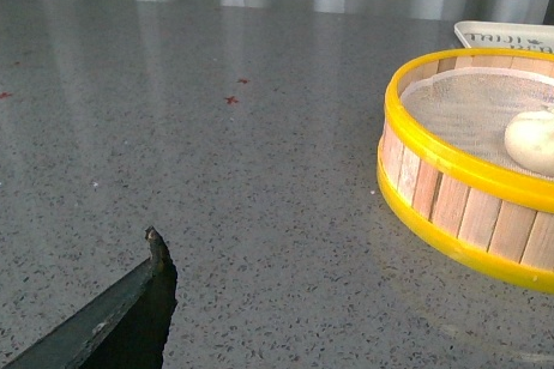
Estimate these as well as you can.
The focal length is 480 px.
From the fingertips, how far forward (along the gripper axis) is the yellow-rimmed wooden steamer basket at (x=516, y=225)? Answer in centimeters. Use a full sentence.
The forward offset of the yellow-rimmed wooden steamer basket from the gripper's fingertips along the approach axis is 12.5 cm.
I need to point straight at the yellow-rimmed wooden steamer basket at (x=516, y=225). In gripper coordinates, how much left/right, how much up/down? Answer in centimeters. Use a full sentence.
The alignment correction needed for the yellow-rimmed wooden steamer basket at (x=516, y=225) in gripper coordinates is 9.0 cm right and 8.7 cm down.
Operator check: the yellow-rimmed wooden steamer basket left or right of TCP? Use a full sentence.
To center on the yellow-rimmed wooden steamer basket, the arm must translate right.
